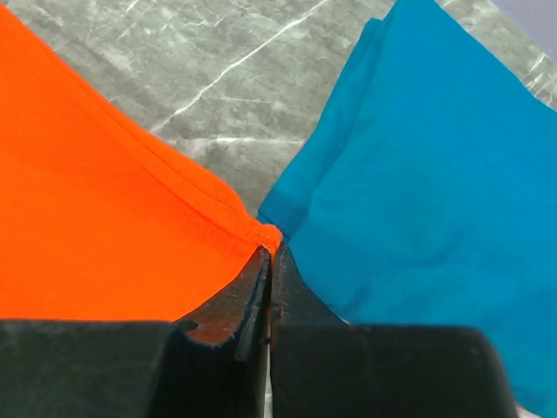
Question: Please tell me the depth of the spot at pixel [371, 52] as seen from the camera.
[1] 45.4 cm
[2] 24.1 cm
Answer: 2

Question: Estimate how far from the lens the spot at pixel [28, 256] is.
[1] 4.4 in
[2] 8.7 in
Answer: 2

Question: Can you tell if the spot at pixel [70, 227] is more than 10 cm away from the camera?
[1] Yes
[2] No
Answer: 1

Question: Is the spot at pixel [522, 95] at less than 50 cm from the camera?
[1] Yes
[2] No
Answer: 1

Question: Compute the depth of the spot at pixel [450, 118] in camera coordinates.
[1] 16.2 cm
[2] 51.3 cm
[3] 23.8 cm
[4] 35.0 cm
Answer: 3

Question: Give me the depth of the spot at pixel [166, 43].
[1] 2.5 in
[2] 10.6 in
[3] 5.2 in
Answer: 2

